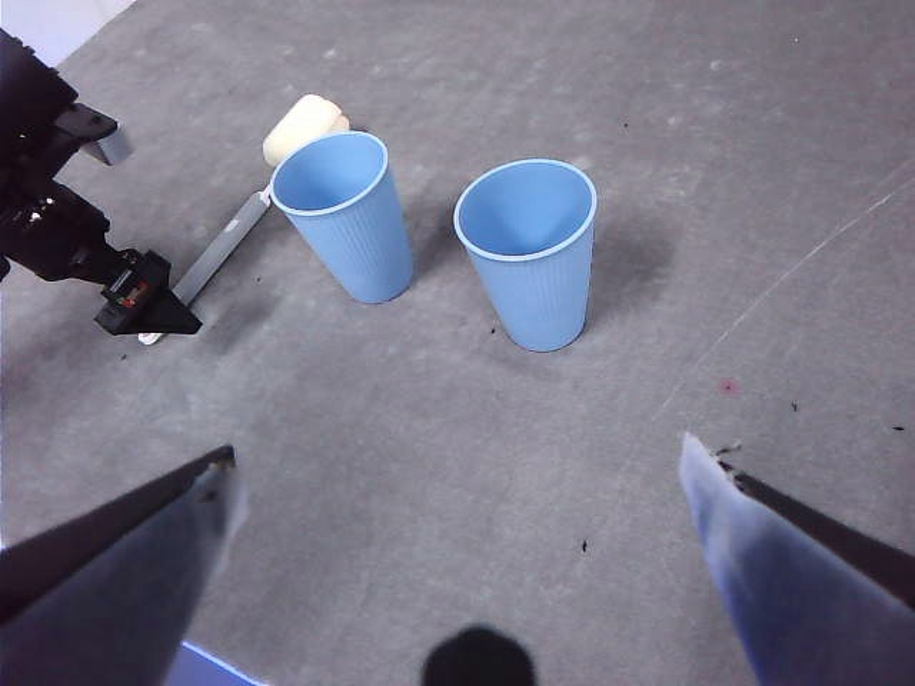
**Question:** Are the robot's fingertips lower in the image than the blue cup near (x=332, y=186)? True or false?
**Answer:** true

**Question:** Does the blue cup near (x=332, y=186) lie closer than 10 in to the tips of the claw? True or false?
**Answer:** false

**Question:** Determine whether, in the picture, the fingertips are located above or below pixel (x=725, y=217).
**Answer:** below

